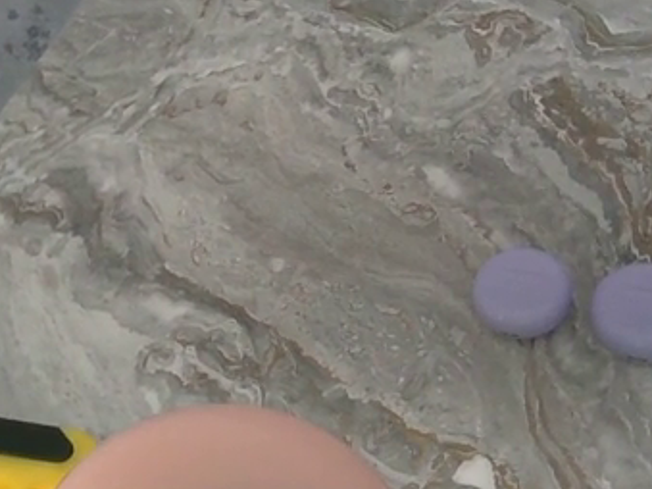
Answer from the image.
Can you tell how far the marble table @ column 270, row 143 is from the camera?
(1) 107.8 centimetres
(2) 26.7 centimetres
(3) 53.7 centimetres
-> (3) 53.7 centimetres
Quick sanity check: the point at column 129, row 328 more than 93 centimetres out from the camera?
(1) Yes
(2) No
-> (2) No
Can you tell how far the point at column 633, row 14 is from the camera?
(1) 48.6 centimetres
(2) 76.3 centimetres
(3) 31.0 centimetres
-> (1) 48.6 centimetres
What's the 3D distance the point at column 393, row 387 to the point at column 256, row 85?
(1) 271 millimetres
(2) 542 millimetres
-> (1) 271 millimetres
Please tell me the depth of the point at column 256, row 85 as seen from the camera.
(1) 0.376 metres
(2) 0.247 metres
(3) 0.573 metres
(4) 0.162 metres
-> (3) 0.573 metres
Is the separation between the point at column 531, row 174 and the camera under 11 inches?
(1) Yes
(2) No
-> (2) No
